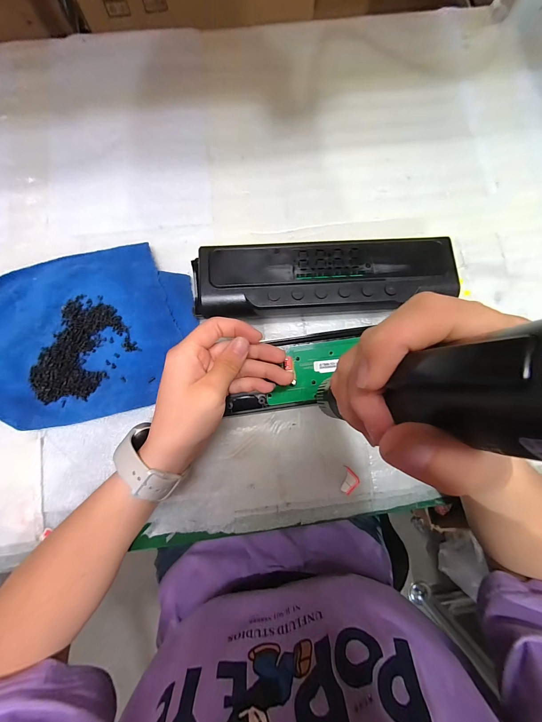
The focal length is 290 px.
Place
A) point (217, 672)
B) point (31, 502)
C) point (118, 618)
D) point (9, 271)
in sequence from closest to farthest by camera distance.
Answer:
point (217, 672) → point (31, 502) → point (9, 271) → point (118, 618)

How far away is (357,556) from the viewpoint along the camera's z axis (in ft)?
1.186

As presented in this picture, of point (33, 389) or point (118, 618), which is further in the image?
point (118, 618)

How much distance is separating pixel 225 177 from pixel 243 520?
1.193 ft

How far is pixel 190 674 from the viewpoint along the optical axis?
20.8 centimetres

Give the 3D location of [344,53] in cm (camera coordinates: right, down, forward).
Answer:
(8.9, -37.5, 35.6)

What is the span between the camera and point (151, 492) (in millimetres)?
214

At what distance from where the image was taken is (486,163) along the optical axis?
0.337m

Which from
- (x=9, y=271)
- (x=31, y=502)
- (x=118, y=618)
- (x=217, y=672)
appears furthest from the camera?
(x=118, y=618)

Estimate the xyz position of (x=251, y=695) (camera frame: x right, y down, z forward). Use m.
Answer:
(-0.013, 0.220, 0.191)

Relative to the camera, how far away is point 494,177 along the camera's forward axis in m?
0.334

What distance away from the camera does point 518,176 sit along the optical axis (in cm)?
33.1

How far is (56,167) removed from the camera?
323mm

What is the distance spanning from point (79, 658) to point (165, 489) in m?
1.213

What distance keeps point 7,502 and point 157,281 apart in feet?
0.825

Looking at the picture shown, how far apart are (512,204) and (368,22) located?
11.47 inches

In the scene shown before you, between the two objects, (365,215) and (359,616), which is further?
(365,215)

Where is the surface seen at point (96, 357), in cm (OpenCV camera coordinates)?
(-17.5, -0.3, 29.2)

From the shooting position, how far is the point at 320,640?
0.214m

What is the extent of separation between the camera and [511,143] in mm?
337

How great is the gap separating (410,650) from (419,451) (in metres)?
0.208

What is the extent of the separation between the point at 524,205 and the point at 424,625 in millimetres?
426

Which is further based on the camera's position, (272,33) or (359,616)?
(272,33)
